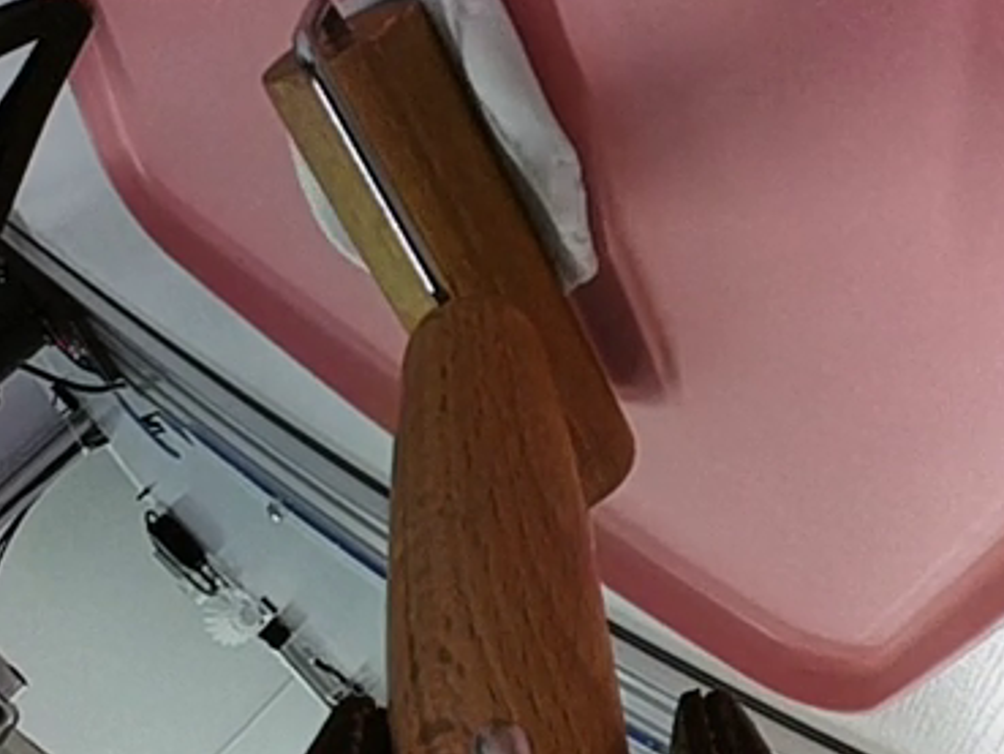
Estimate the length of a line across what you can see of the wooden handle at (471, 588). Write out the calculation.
Physical span: about 2.2 cm
Edges: (390, 596), (593, 577)
Span in pixels = sqrt((593 - 390)^2 + (596 - 577)^2) = 204 px
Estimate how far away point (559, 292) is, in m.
0.156
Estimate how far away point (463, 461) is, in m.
0.107
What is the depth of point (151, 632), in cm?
157.0
